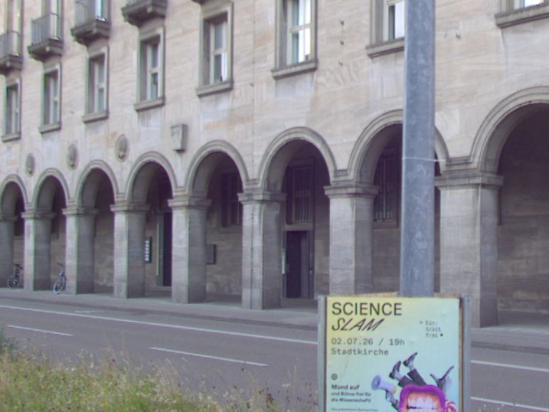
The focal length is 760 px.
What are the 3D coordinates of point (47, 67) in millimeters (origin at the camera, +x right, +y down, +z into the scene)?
(-9070, -5440, 32641)

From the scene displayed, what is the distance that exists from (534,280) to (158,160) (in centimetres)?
1308

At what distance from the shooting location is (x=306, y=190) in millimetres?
26079

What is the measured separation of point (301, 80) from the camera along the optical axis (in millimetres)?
20963

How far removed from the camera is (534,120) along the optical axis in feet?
63.0

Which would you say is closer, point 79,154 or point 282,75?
point 282,75

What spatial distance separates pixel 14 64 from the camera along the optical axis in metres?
34.3

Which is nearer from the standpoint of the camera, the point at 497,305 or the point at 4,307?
the point at 497,305

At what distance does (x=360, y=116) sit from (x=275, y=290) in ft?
19.0

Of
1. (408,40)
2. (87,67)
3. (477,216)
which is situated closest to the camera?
(408,40)

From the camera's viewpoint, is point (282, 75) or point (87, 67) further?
point (87, 67)

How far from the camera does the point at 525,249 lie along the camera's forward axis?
1920 centimetres

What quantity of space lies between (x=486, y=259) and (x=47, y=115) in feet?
72.1

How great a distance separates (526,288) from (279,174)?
7637mm

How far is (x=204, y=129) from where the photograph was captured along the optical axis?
79.4 ft

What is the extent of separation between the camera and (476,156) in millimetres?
16426

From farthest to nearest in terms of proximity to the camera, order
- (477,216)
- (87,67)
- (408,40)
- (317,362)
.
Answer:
(87,67)
(477,216)
(317,362)
(408,40)

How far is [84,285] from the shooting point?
30332mm

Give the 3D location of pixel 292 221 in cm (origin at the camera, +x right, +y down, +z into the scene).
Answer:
(68, 52, 2642)

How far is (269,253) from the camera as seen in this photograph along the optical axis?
22.1m

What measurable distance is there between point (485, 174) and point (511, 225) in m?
3.84

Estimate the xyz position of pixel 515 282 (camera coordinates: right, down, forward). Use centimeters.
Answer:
(632, 196, 1934)

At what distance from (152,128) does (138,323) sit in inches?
335
